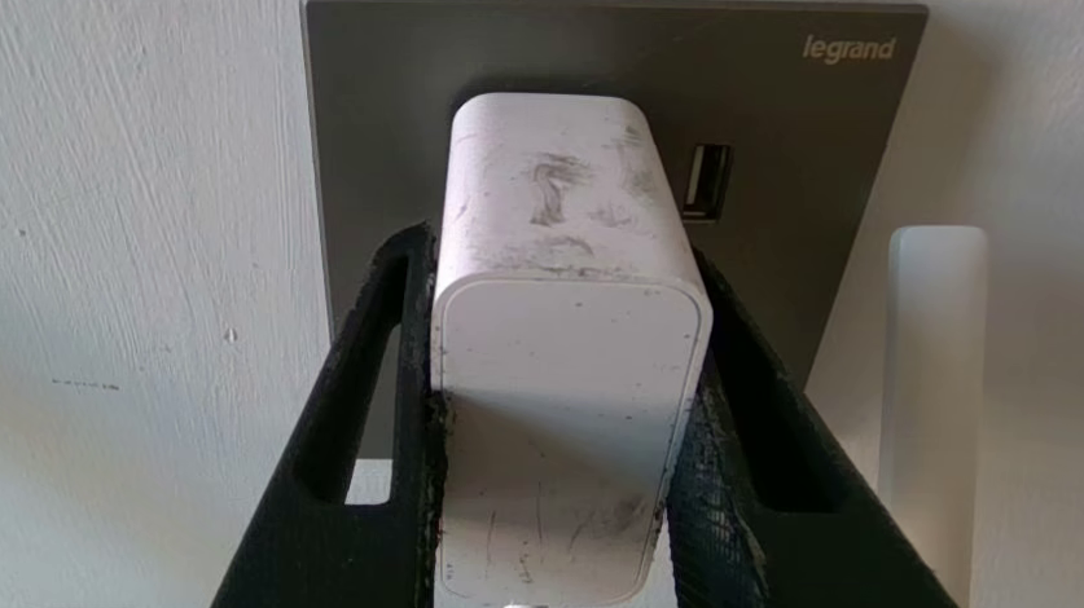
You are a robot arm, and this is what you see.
Query: Can I get the width of the white adapter (millimeters)?
Result: 31 millimeters
Query: The dark grey wall socket — depth (millimeters)?
Result: It's 131 millimeters away.
Query: The white adapter length (millimeters)?
Result: 74 millimeters.
